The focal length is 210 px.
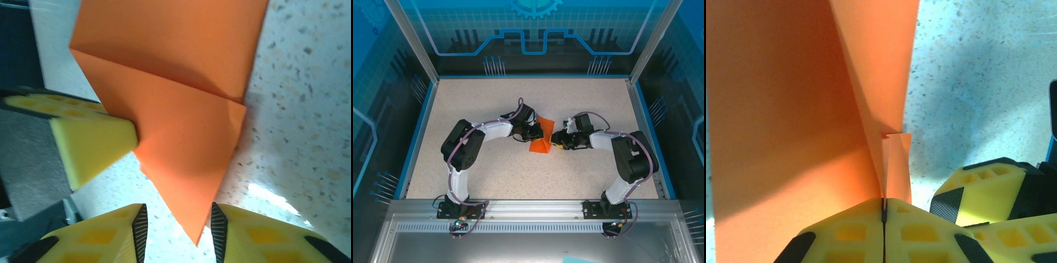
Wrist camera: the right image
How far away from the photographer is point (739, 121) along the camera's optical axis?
0.080 meters

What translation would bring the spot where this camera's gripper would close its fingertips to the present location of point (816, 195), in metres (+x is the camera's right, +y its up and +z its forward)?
(-0.035, 0.001, 0.017)

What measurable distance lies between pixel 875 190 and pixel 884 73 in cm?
7.2

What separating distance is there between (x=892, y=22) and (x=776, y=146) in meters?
0.086

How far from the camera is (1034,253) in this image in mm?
89

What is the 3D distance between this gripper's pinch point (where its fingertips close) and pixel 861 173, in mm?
37

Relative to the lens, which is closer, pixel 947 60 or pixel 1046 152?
pixel 947 60

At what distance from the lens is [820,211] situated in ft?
0.375

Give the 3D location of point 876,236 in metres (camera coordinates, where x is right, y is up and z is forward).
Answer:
(-0.001, -0.030, 0.060)

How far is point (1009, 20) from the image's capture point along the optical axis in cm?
20.2

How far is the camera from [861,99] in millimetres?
115

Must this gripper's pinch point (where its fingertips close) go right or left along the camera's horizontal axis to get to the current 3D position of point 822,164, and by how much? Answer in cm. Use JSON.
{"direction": "left", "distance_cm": 3.1}

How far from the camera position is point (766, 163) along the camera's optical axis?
9.0 centimetres

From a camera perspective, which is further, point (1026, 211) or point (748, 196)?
point (1026, 211)

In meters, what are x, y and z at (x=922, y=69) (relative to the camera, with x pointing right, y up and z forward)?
(0.026, 0.040, 0.139)

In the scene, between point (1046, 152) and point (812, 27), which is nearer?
point (812, 27)

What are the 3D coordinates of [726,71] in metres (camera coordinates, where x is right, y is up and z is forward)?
(-0.055, 0.021, 0.074)

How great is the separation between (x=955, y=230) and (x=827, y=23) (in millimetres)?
95

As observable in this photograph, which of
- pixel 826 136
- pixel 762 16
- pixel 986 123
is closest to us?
pixel 762 16

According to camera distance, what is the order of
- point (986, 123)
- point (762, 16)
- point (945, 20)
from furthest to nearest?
point (986, 123), point (945, 20), point (762, 16)

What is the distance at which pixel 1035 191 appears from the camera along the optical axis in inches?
5.64

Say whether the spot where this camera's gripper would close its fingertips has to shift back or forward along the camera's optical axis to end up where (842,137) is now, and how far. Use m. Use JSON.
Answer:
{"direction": "forward", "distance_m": 0.020}

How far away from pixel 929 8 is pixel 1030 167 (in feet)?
0.417

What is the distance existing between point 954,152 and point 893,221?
14.0cm

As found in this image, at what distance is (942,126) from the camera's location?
17.1cm

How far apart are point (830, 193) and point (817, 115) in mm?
44

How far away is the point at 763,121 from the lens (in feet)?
0.282
